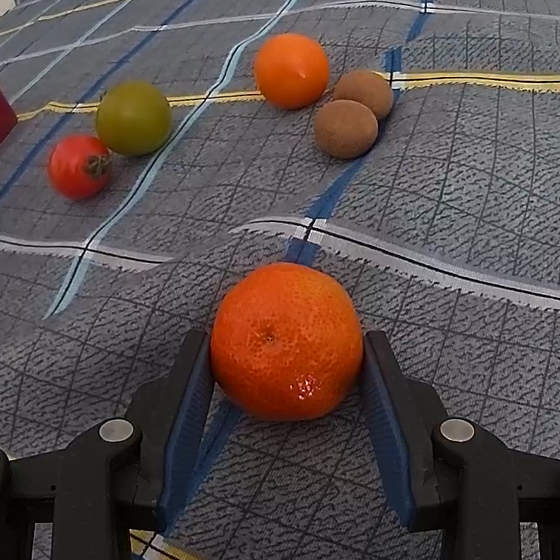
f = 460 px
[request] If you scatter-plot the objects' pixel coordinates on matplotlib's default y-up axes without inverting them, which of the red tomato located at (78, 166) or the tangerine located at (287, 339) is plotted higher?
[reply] the tangerine
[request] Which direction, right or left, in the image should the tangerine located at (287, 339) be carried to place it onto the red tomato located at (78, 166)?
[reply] left
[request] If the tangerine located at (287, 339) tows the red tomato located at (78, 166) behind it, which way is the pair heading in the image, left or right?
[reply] right
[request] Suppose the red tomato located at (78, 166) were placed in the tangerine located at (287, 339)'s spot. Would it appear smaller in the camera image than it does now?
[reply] no
